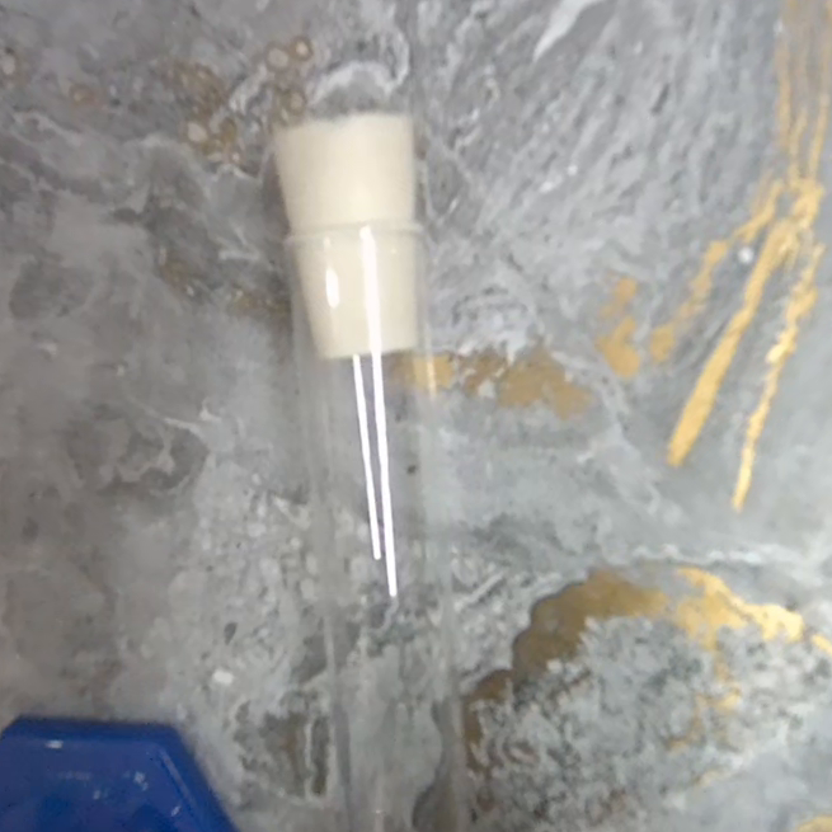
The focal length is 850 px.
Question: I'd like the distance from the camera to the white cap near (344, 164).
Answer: Somewhere near 3.7in.

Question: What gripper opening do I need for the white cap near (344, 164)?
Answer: 0.6in

